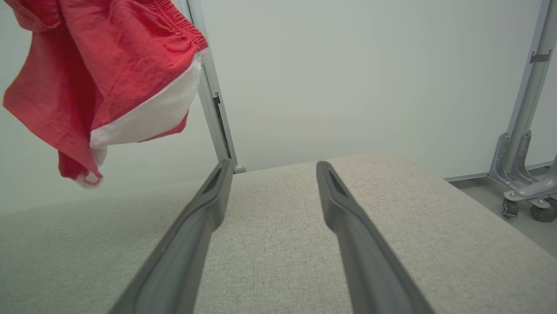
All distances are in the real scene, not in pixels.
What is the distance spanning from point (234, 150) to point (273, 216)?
0.455 meters

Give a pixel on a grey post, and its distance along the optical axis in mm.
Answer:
(209, 83), 636 mm

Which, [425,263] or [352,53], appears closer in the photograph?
[425,263]

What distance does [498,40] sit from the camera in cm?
60.3

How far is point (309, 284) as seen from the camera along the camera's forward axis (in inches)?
8.34

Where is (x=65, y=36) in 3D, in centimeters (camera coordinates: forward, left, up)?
(18.7, 19.7, 11.0)

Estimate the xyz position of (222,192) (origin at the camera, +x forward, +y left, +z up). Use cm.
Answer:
(8.6, 2.2, -1.6)

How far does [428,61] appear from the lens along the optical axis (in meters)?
0.625

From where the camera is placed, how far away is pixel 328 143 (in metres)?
0.730

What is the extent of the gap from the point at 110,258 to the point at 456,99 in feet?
3.153

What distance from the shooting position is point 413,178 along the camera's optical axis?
13.95 inches

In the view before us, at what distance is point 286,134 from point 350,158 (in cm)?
28.8

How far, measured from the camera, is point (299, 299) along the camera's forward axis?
0.200m

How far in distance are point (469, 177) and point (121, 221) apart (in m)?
1.105

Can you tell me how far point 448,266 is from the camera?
8.15 inches

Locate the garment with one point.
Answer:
(100, 73)

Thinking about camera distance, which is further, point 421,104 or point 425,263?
point 421,104

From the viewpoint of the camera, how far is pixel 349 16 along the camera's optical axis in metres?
0.571
